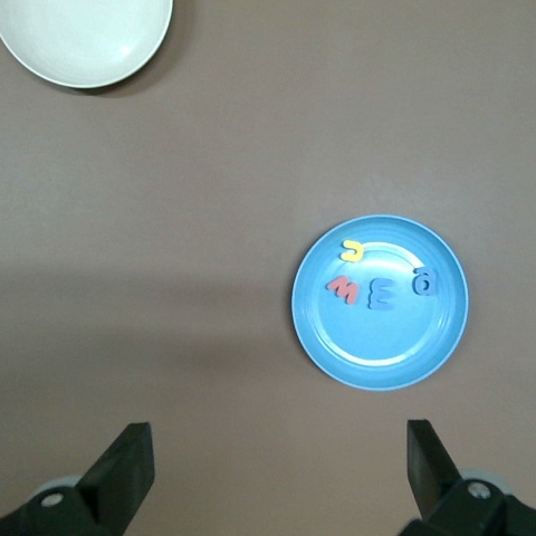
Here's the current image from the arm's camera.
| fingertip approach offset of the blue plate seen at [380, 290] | 33.3 centimeters |
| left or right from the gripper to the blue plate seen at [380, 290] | Right |
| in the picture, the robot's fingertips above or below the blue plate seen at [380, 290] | Below |
